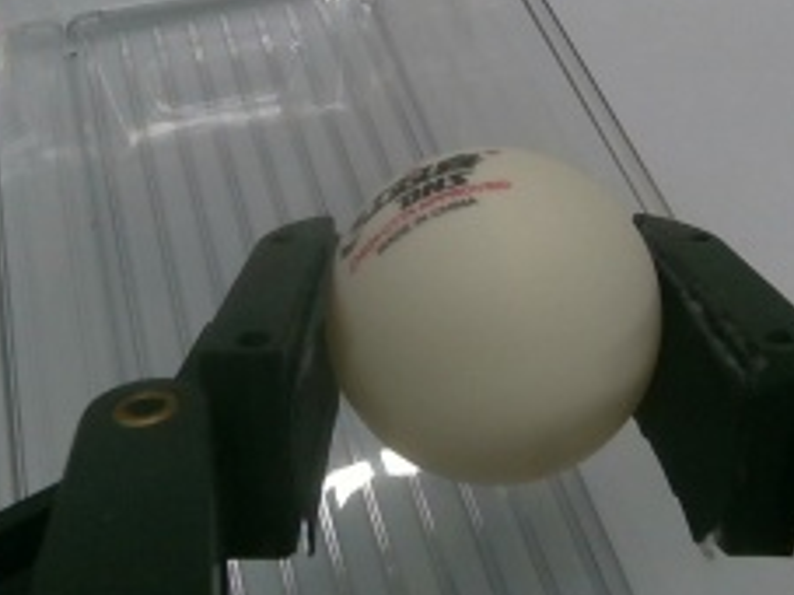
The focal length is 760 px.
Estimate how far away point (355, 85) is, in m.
0.23
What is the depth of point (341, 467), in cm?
16.8
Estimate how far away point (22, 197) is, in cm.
19.6
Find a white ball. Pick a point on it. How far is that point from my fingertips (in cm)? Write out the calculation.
Where the fingertips would meet: pixel (474, 281), depth: about 11.4 cm
White ball: pixel (494, 320), depth: about 7.3 cm
Forward = object depth - fingertip depth = 7.3 - 11.4 = -4.1 cm
Right of the fingertips: about -0.1 cm
Down from the fingertips: about 0.1 cm
Distance = sqrt(forward^2 + right^2 + down^2) = sqrt((-4.1)^2 + (-0.1)^2 + 0.1^2) = 4.1 cm
